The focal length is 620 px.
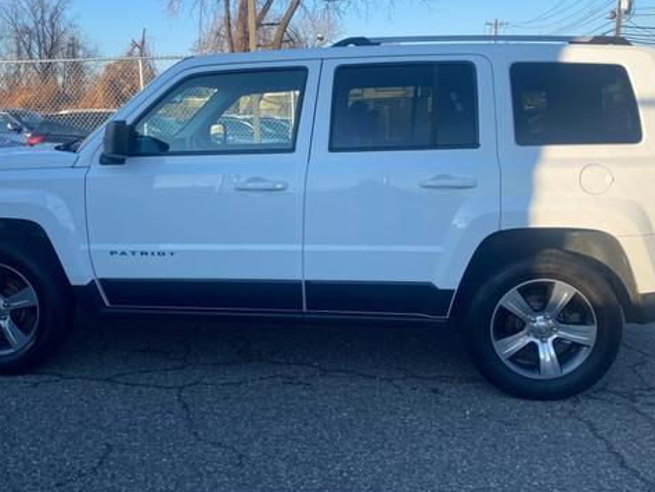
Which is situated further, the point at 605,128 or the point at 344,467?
the point at 605,128

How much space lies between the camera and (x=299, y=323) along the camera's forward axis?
12.1 ft

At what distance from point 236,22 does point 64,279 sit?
17813 millimetres

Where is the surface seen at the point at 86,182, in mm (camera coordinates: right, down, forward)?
(-1402, -370, 3533)

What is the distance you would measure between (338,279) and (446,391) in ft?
3.02

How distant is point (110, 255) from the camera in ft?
11.8

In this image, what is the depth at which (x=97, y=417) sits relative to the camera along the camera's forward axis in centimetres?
328

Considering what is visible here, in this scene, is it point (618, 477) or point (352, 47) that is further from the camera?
point (352, 47)

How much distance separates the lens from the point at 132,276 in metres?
3.63

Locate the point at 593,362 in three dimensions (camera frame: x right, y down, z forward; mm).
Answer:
(1465, 639, 3547)

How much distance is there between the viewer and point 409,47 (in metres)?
3.54

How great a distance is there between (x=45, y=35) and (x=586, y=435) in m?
61.6

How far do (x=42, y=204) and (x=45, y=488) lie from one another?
64.0 inches

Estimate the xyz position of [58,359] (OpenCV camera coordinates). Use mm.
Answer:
(-1774, 749, 4050)

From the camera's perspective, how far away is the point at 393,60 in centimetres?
350

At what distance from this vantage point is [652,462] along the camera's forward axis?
2991 mm

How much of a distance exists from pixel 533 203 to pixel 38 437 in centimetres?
282

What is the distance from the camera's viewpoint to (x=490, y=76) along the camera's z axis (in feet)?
11.3

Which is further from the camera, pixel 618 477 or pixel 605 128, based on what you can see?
pixel 605 128

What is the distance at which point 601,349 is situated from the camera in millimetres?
3521

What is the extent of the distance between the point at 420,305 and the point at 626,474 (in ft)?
4.08
